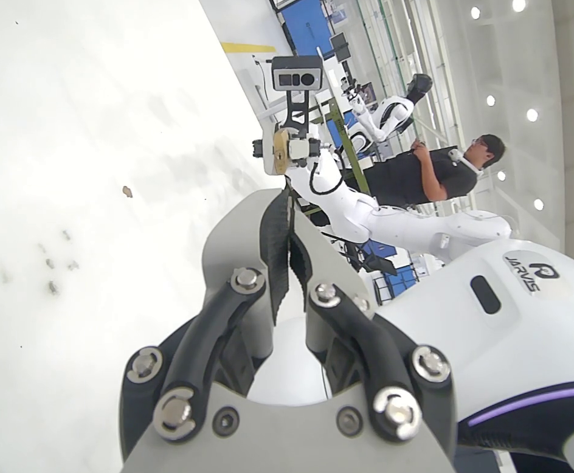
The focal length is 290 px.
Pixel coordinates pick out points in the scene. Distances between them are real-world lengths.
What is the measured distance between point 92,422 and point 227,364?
0.725ft

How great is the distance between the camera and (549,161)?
171.75 inches

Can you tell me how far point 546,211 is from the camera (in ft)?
16.000

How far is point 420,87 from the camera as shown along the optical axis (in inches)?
94.81

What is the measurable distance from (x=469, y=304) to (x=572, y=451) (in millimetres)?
191

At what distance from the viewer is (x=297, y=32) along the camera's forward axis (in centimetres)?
488.5

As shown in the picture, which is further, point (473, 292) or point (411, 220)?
point (411, 220)

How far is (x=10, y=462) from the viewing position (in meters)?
0.168

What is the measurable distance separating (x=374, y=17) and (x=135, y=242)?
628.8 centimetres

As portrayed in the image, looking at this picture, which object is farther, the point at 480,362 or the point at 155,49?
the point at 155,49

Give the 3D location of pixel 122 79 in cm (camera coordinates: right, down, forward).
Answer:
(-21.2, -20.1, 36.1)

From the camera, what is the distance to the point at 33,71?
25.2cm

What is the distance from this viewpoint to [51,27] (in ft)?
0.918

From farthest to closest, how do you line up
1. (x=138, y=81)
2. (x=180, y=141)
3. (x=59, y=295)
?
(x=180, y=141) > (x=138, y=81) > (x=59, y=295)

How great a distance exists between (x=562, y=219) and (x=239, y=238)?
6625 millimetres

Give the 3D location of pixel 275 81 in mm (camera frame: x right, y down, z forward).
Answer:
(-15, -201, 364)

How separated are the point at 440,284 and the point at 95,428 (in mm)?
467

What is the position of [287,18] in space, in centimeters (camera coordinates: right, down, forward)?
(-0.1, -386.6, 483.4)

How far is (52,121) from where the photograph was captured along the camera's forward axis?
0.260 metres

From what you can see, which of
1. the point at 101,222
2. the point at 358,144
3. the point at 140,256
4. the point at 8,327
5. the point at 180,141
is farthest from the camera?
the point at 358,144

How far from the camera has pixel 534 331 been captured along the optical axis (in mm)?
327

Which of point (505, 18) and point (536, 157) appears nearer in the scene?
point (505, 18)

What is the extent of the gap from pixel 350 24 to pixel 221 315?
6410 millimetres
